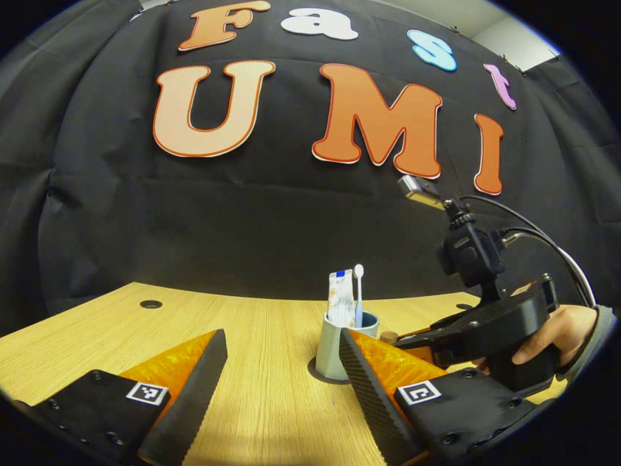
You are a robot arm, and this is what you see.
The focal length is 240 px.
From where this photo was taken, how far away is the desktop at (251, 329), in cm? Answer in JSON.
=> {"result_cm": 46.9}
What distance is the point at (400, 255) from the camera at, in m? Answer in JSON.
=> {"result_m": 0.660}
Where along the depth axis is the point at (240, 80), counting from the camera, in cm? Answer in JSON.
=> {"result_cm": 45.6}
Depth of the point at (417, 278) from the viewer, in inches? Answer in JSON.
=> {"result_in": 27.4}
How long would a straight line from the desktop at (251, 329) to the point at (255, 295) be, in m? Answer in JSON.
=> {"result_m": 0.160}
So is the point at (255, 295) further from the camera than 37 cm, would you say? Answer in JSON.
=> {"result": true}
